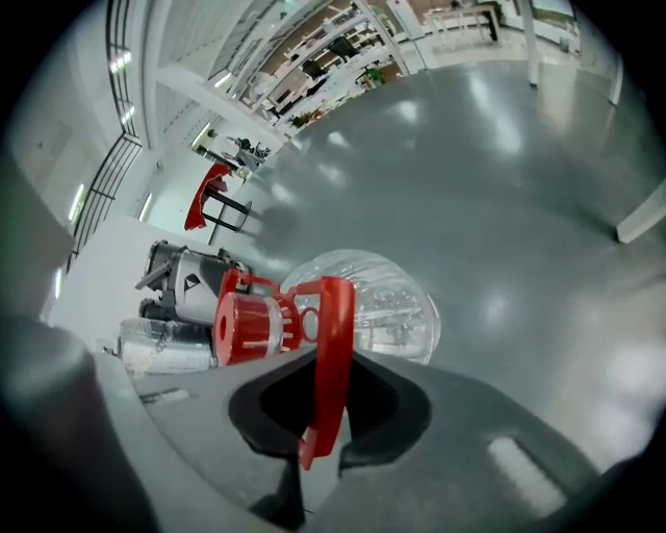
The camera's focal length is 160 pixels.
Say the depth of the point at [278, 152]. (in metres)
2.266 metres.
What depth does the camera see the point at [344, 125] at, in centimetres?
116.8 centimetres.
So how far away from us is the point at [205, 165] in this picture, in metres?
3.752 metres.
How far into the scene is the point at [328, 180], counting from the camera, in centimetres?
101.5 centimetres.
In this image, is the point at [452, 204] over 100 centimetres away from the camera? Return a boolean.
False
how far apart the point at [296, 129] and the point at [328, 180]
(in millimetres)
2113 millimetres.
